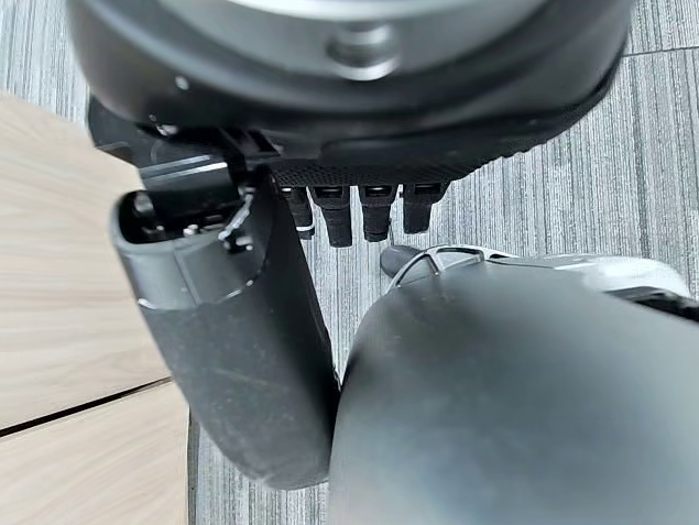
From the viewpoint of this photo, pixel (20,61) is 74.4 centimeters away.
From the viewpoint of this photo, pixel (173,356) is 6.3 centimeters away.
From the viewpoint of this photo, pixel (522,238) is 54.2 centimeters away.
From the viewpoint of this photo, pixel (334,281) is 59.6 centimeters away.
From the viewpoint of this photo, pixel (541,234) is 53.8 centimeters away.
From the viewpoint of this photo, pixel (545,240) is 53.7 centimeters away.
